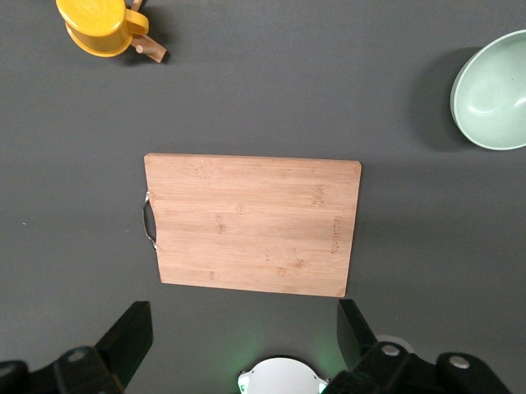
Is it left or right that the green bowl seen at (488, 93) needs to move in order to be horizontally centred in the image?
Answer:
left
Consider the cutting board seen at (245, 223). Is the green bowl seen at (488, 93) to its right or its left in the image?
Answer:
right
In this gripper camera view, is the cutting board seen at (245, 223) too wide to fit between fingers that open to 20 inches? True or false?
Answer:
False
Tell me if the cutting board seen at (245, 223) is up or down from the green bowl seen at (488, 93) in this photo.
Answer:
down
